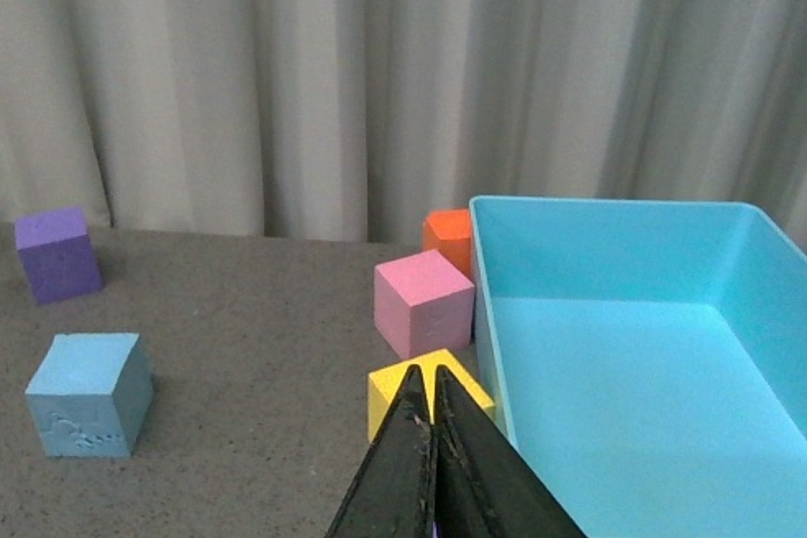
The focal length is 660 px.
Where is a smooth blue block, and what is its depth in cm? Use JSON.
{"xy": [87, 392], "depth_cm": 40.7}
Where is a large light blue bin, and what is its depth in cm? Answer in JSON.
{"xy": [681, 376], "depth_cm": 50.8}
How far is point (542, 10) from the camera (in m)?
0.630
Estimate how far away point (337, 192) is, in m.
0.676
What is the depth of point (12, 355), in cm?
53.5
